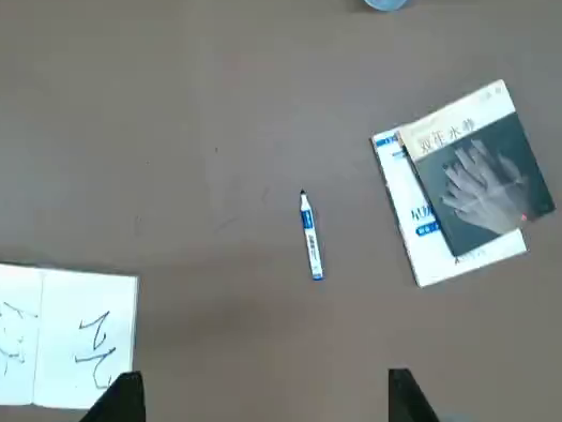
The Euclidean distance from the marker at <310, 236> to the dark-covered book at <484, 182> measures 26.5 centimeters.
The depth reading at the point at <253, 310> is 63.2 centimeters.
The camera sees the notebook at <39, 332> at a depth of 62.0 centimeters.
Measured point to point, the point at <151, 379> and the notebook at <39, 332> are 18.1 centimeters apart.
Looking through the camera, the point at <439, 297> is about 62.9 centimeters away.
